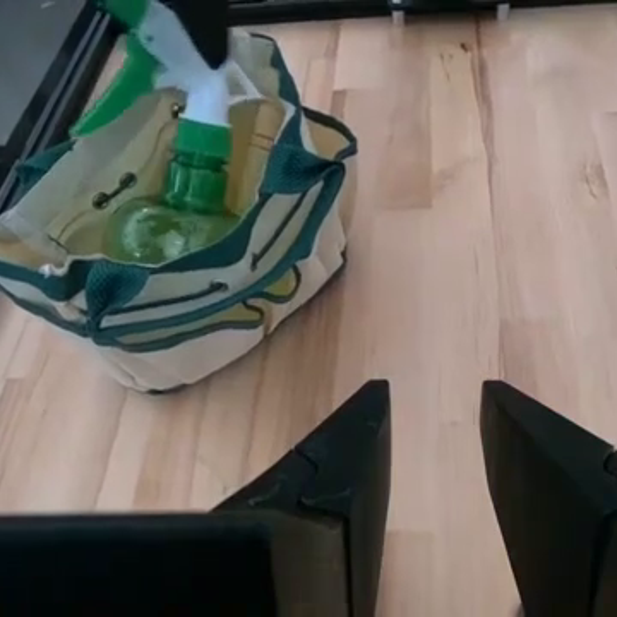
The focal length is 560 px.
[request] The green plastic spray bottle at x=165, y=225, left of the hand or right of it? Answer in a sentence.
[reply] Aligning the TCP with the green plastic spray bottle at x=165, y=225 requires a shift to the left.
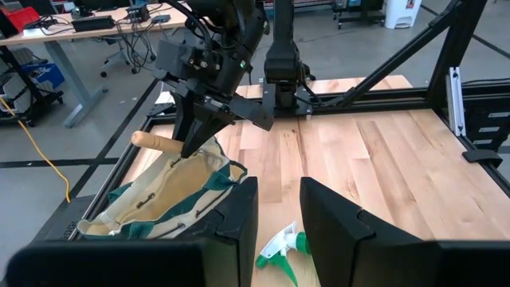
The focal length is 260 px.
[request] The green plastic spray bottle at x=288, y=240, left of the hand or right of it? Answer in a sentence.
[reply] Aligning the TCP with the green plastic spray bottle at x=288, y=240 requires a shift to the right.
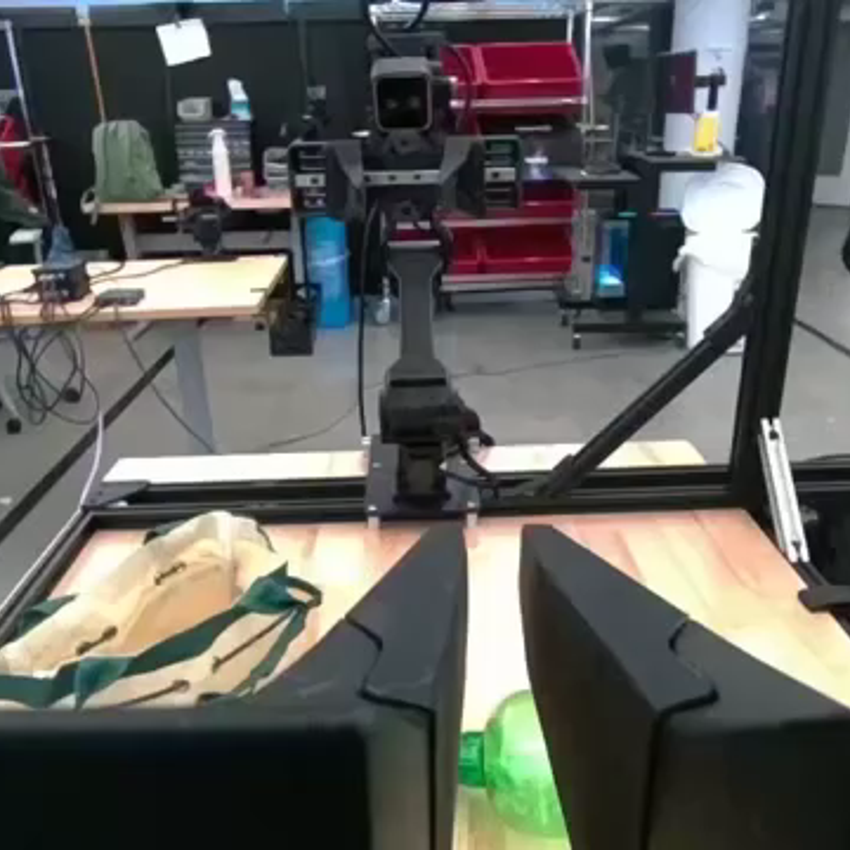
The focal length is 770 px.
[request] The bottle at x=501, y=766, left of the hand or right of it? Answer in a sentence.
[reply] Aligning the TCP with the bottle at x=501, y=766 requires a shift to the right.
